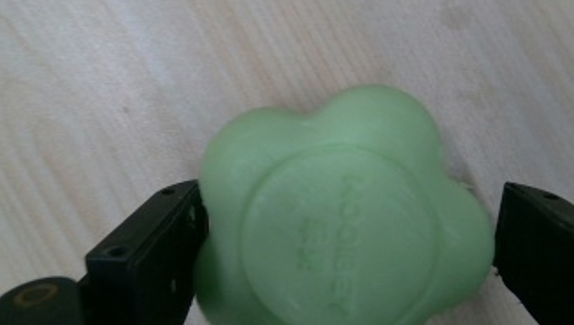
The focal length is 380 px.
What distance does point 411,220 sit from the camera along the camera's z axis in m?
0.073

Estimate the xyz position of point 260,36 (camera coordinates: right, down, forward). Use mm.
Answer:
(-7, -35, 106)

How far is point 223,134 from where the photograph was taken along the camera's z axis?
81 millimetres

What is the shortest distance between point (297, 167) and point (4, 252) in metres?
0.098

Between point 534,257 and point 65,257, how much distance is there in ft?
0.402

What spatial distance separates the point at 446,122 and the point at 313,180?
0.051 m

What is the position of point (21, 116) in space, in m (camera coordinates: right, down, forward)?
(-0.075, -0.013, 0.113)

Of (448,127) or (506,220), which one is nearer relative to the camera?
(506,220)

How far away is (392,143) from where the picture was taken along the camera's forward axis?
0.074m

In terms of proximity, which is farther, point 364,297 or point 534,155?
point 534,155

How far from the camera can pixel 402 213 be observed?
0.073 m

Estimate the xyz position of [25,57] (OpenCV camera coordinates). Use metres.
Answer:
(-0.072, -0.029, 0.111)

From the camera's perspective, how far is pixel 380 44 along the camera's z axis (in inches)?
4.08

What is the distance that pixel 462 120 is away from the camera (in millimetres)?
103

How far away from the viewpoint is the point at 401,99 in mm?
77

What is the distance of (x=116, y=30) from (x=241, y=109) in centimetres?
4.0

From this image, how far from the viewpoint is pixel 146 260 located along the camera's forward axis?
2.53 inches

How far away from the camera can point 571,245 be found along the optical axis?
0.064 meters

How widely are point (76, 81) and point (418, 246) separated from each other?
10.0 centimetres

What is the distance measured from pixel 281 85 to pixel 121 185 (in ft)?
0.176
